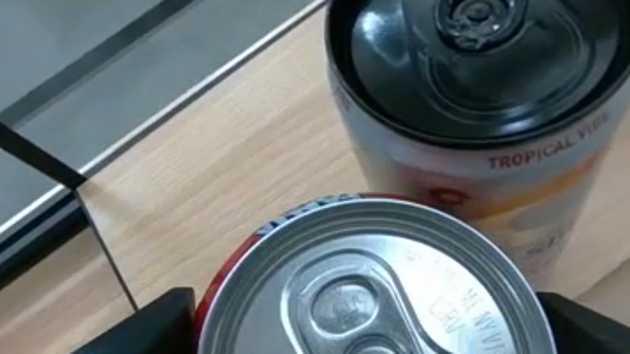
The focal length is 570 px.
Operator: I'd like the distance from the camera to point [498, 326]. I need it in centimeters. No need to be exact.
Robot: 9 centimeters
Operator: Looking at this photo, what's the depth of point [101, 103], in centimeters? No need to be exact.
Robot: 152 centimeters
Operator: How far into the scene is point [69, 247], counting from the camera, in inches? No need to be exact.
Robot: 13 inches
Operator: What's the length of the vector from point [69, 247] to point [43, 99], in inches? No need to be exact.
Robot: 55 inches
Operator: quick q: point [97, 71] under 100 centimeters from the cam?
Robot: no
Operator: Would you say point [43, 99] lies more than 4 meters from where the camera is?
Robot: no
